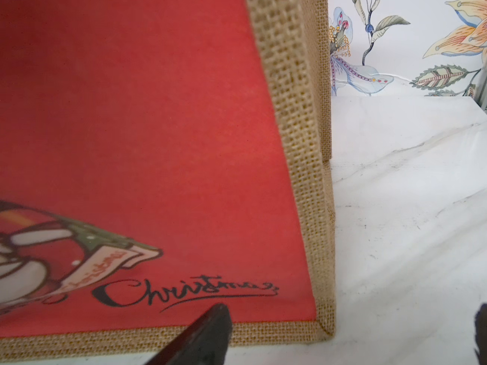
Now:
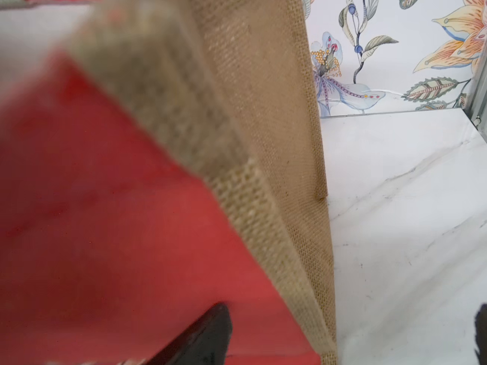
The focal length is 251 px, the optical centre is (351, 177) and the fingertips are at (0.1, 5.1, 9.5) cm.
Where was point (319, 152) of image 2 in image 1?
[327, 117]
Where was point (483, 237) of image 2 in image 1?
out of view
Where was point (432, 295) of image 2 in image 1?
[443, 259]
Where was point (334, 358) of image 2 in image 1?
[332, 313]
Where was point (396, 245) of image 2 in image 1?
[404, 209]
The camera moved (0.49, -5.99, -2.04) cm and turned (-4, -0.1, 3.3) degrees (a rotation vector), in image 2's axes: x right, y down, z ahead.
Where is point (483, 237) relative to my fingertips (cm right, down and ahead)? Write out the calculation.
In image 1: out of view, so can't triangulate
Estimated depth ≈ 28.2 cm
Right of the camera ≈ 14.9 cm
Down from the camera ≈ 6.3 cm
Offset = (right, down, depth) − fingertips = (14.9, 6.3, 28.2) − (0.1, 5.1, 9.5) = (14.8, 1.2, 18.7) cm
Between the fingers? no
